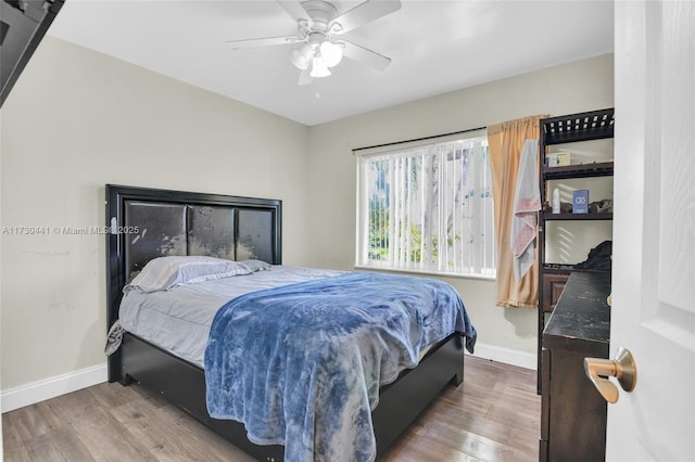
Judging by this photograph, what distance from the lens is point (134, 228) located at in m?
2.74

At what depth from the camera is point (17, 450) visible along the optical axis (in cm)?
181

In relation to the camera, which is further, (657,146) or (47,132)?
(47,132)

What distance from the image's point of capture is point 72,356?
2.50 metres

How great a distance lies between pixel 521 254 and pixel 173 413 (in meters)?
2.85

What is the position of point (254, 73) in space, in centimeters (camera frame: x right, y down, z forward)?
(-86, -146, 301)

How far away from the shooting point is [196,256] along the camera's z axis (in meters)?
2.99

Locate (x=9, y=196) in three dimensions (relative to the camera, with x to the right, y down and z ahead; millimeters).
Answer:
(-2318, -234, 2225)

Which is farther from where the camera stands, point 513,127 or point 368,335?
point 513,127

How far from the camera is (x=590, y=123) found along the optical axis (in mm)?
2482

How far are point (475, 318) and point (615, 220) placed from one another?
2.89m

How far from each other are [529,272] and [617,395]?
2.59 metres

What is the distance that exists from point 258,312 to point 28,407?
2.04 meters

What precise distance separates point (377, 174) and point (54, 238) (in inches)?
121

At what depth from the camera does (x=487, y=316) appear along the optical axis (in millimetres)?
3172

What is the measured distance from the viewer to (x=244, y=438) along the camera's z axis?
1.64 m

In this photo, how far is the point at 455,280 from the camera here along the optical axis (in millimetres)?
3355

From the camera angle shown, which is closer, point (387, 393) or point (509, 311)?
point (387, 393)

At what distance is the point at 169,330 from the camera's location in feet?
6.81

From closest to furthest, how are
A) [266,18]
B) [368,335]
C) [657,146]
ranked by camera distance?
[657,146] → [368,335] → [266,18]

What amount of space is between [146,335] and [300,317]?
1460mm

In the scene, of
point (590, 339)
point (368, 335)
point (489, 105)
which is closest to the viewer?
point (590, 339)

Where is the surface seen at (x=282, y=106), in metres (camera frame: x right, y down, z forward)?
(-0.76, -1.47, 3.84)
